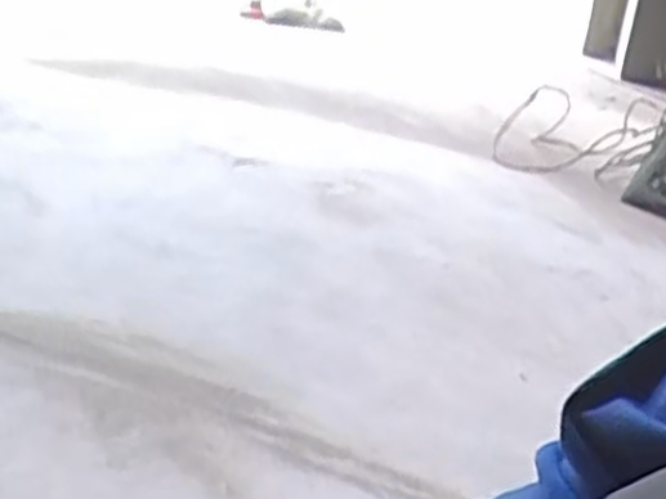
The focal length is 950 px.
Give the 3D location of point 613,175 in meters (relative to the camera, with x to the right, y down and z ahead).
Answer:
(0.554, -0.146, 1.847)

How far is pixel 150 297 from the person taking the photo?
1.30 meters

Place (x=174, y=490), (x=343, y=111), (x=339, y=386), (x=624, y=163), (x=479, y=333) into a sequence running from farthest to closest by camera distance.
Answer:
1. (x=343, y=111)
2. (x=624, y=163)
3. (x=479, y=333)
4. (x=339, y=386)
5. (x=174, y=490)

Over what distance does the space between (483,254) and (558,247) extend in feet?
0.51

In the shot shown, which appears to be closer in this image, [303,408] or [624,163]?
[303,408]

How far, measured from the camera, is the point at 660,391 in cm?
33.3

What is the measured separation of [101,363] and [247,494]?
286 millimetres

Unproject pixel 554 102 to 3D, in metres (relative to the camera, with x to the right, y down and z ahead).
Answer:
(0.501, -0.333, 2.123)

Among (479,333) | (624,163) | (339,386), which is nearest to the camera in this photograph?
(339,386)

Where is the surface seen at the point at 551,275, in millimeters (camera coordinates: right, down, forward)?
(325, 39, 1394)

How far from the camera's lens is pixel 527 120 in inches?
78.81

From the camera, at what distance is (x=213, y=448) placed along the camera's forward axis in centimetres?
91.1

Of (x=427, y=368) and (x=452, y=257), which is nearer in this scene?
(x=427, y=368)

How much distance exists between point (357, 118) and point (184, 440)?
4.551ft

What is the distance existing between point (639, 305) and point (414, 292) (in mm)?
341

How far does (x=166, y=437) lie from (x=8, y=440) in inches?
5.64

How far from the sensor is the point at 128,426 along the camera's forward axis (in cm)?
93.8

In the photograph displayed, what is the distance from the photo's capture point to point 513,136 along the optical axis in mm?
1935

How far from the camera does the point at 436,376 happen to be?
1120 millimetres

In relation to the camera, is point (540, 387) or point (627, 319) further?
point (627, 319)

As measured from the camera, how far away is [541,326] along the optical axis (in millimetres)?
1255

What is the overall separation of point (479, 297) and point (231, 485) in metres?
0.56

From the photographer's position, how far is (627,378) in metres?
0.35
